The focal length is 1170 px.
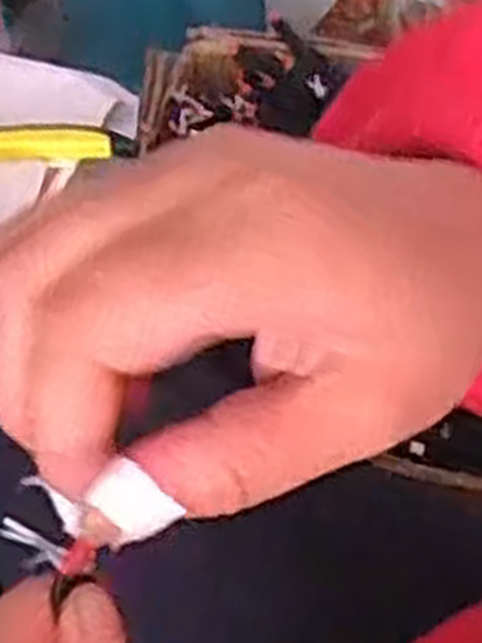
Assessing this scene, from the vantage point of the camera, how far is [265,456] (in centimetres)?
23.2

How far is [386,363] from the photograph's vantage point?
236 mm

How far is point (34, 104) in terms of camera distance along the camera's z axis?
60.8cm

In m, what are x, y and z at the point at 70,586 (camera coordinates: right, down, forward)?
(-0.033, 0.051, 0.229)

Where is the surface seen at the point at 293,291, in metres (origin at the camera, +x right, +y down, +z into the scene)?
(0.010, -0.006, 0.221)

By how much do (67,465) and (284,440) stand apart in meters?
0.043

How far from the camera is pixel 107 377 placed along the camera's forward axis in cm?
21.6

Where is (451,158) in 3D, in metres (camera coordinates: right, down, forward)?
(0.050, -0.039, 0.279)

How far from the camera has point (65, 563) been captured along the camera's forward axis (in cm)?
23.2

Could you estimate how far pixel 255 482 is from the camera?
0.762 feet

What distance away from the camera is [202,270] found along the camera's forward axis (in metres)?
0.216

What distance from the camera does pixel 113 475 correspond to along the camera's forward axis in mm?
226

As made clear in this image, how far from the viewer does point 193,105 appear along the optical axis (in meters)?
0.730
